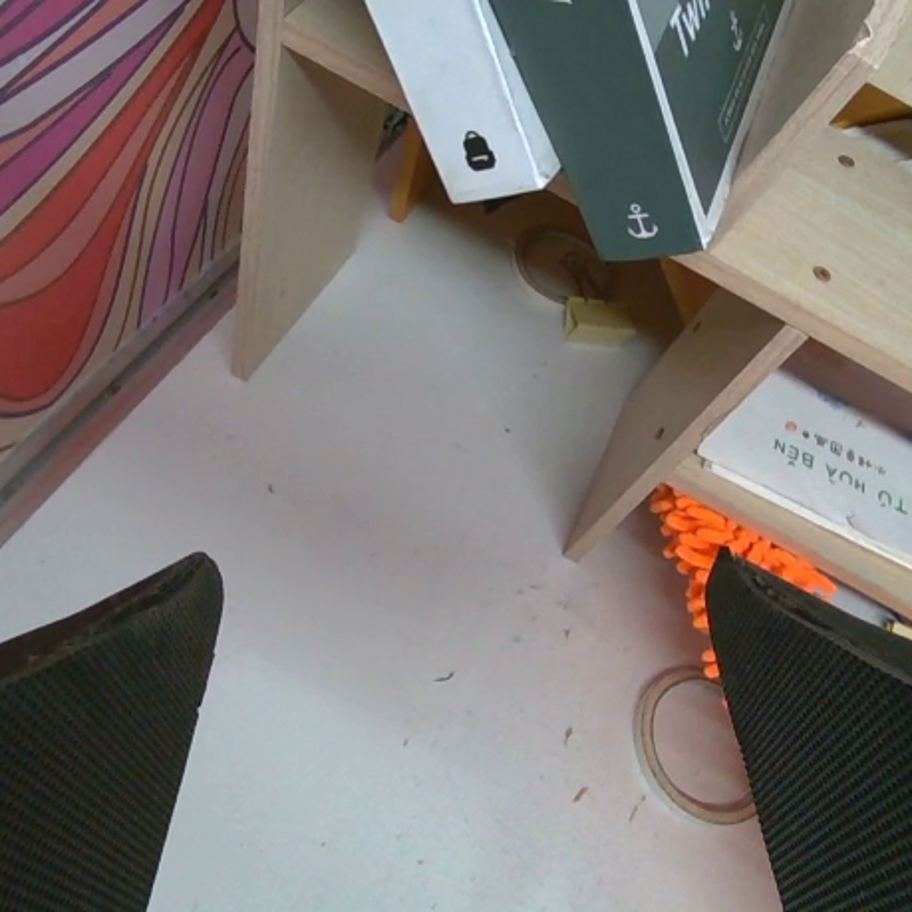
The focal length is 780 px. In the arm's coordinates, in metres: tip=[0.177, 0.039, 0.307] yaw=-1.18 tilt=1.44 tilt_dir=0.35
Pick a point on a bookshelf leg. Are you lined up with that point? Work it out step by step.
Bookshelf leg: at (314, 124)
Spot straight below the gripper: (289, 813)
Error right in the image ≈ -0.043 m, ignoring height (the point only appears right of the landing spot because of the viewpoint)
Error up in the image ≈ 0.292 m
Image right, in the arm's axes = (cos(yaw), sin(yaw)) = (cos(-1.18), sin(-1.18)) = (0.381, -0.925)
Image up, in the arm's axes = (-sin(yaw), cos(yaw)) = (0.925, 0.381)
Move = error right × image right + error up × image up = -0.043 × (0.381, -0.925) + 0.292 × (0.925, 0.381) = (0.254, 0.151) m
Target = tip + move = (0.177, 0.039) + (0.254, 0.151) = (0.431, 0.190) m
Length of the move = √(0.254² + 0.151²) = 0.295 m
Lined up (within 0.02 m)? 0.295 ≥ 0.02, so no
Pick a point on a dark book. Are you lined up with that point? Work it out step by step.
Dark book: at (640, 84)
Spot straight below the gripper: (289, 813)
Error right in the image ≈ 0.049 m
Error up in the image ≈ 0.155 m
Image right, in the arm's axes = (cos(yaw), sin(yaw)) = (cos(-1.18), sin(-1.18)) = (0.381, -0.925)
Image up, in the arm's axes = (-sin(yaw), cos(yaw)) = (0.925, 0.381)
Move = error right × image right + error up × image up = 0.049 × (0.381, -0.925) + 0.155 × (0.925, 0.381) = (0.162, 0.014) m
Target = tip + move = (0.177, 0.039) + (0.162, 0.014) = (0.339, 0.053) m
Length of the move = √(0.162² + 0.014²) = 0.163 m
Lined up (within 0.02 m)? 0.163 ≥ 0.02, so no
